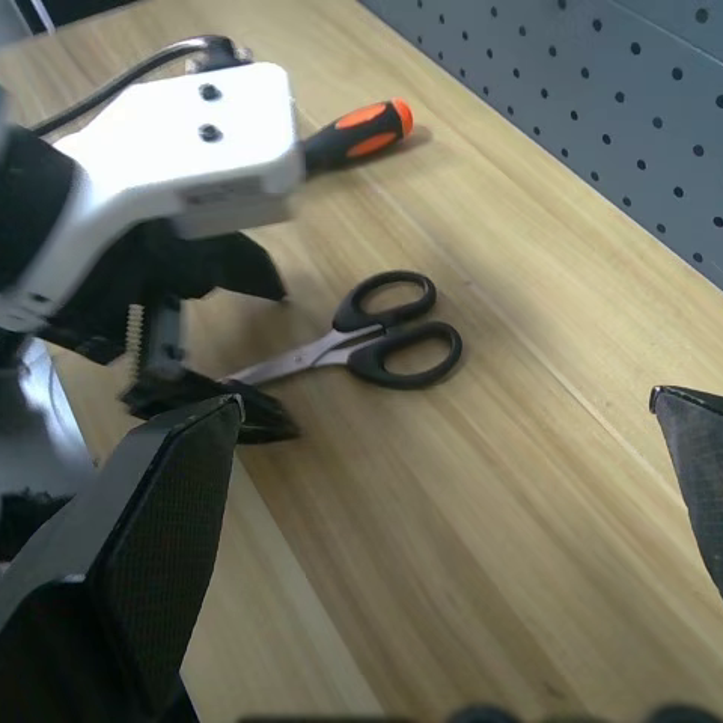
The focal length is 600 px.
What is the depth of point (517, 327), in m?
0.29
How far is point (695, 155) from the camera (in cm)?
27.0
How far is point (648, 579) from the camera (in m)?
0.23
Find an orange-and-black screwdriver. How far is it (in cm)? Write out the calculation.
Position in the image: (357, 133)
Opposite edges: (348, 114), (364, 158)
Size in pixels = sqrt((364 - 348)^2 + (158 - 114)^2) = 47 px
Real size ≈ 2.5 cm
Distance from the camera = focal length * real size / size in pixels = 600 * 2.5 / 47 = 31.9 cm
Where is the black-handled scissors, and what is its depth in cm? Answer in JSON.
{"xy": [372, 342], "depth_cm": 28.6}
